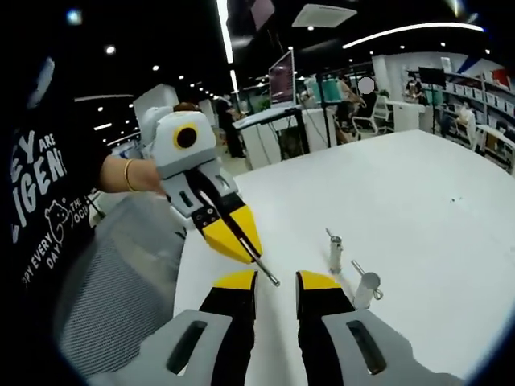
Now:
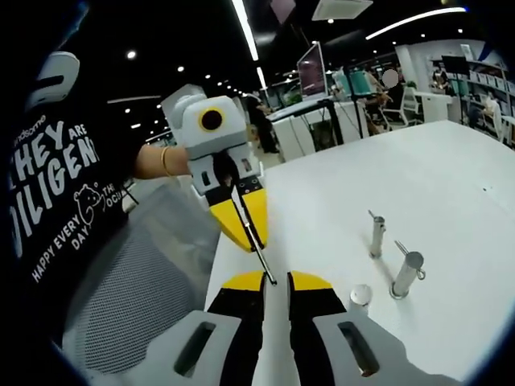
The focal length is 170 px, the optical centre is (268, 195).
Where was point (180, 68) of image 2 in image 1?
[155, 67]
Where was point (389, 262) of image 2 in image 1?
[350, 276]
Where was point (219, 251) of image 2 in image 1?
[183, 264]
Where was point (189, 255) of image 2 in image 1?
[155, 268]
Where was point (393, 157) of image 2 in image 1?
[358, 168]
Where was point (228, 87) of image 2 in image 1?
[200, 89]
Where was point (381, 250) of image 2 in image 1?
[341, 265]
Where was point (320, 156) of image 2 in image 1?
[286, 165]
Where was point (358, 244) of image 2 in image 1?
[318, 259]
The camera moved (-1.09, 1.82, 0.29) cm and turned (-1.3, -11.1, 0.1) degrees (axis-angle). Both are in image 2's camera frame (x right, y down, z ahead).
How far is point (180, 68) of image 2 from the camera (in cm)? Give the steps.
Same point in image 1: (155, 67)
Lens distortion: too large to triangulate
Depth by eye ≈ 248.1 cm
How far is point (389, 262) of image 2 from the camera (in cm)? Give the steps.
Same point in image 1: (350, 276)
Lens distortion: too large to triangulate
Depth by eye ≈ 16.2 cm
